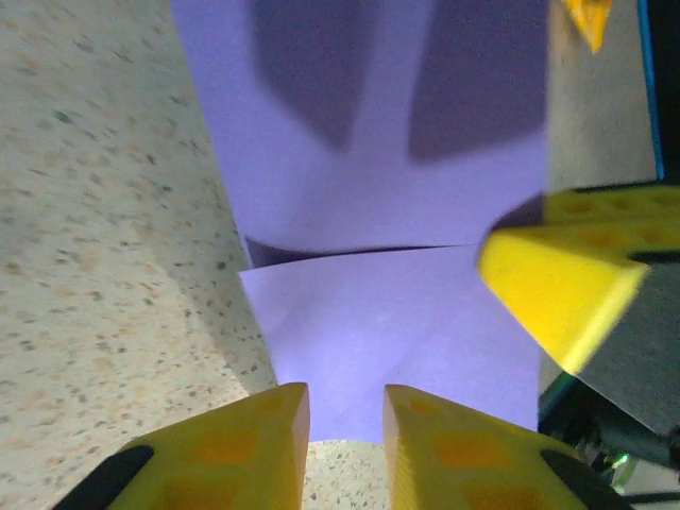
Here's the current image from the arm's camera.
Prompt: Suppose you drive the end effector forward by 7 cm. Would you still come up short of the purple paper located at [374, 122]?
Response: no

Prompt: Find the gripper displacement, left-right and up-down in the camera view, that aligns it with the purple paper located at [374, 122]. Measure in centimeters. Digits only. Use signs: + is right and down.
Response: (0.7, -5.4)

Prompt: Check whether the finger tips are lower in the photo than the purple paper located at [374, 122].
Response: yes

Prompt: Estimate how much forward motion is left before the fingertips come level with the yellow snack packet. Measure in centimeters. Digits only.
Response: 32.0

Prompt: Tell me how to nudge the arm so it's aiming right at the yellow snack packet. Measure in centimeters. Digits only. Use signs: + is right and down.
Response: (20.2, -9.0)

